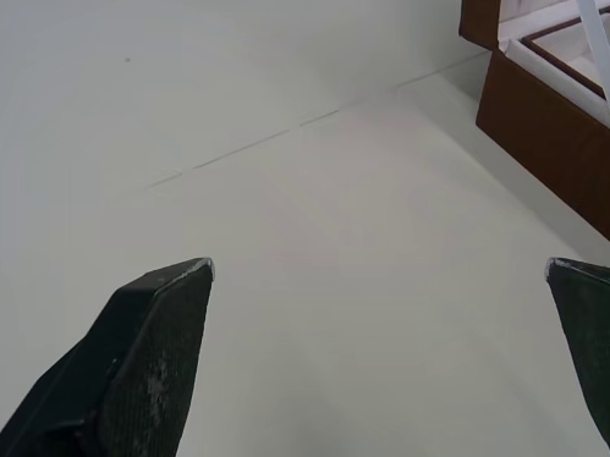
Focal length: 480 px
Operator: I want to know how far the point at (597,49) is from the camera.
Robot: The depth of the point at (597,49) is 20.0 centimetres.
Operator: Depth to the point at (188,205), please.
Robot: The depth of the point at (188,205) is 26.9 centimetres.
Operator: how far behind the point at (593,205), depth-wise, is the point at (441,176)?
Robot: Along the optical axis, the point at (441,176) lies beyond the point at (593,205) by 3.7 centimetres.
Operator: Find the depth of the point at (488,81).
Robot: The distance from the camera to the point at (488,81) is 26.4 centimetres.
